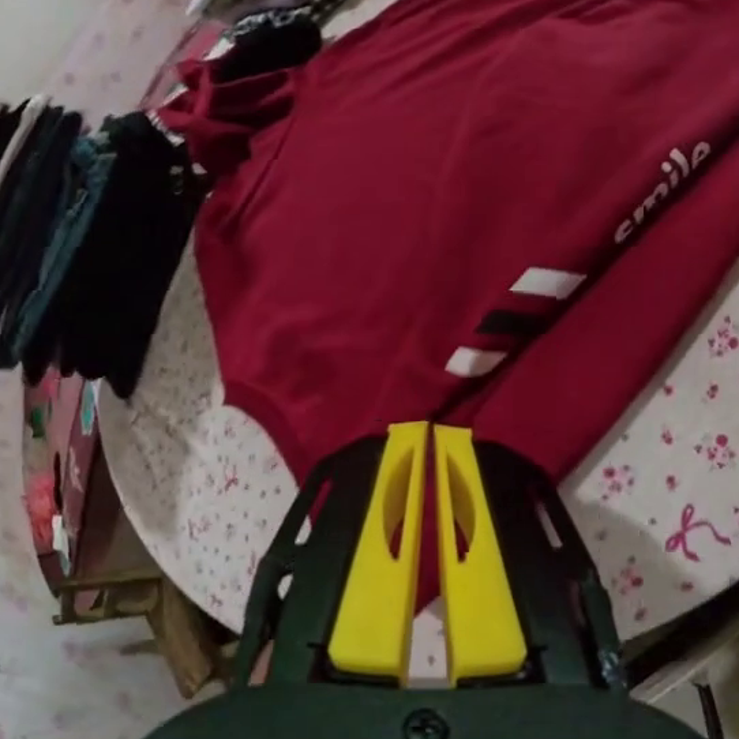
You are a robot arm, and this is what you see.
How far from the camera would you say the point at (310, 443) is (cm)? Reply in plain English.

The estimated depth of the point at (310, 443) from the camera is 27.2 cm.

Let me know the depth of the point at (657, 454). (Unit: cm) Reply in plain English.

The point at (657, 454) is at a depth of 14.9 cm.

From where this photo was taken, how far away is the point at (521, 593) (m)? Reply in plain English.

The z-distance from the camera to the point at (521, 593) is 0.062 m.

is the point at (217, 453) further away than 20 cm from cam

Yes.

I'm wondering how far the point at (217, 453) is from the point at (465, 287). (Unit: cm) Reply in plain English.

The 3D distance between the point at (465, 287) and the point at (217, 453) comes to 28.5 cm.

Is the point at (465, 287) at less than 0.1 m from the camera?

No.

